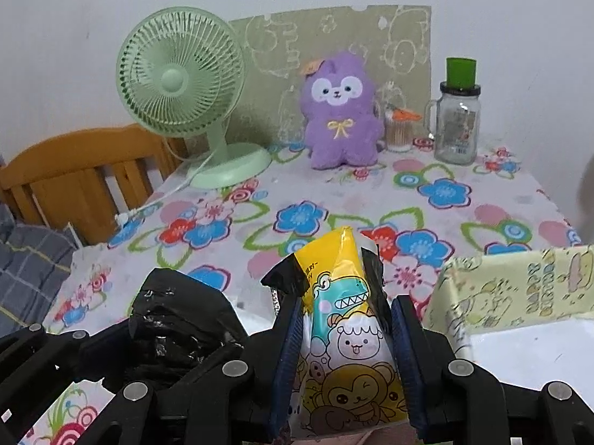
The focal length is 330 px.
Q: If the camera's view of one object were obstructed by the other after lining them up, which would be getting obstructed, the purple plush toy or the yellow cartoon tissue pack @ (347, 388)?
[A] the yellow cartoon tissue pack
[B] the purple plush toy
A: B
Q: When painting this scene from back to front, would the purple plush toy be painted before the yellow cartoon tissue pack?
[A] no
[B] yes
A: B
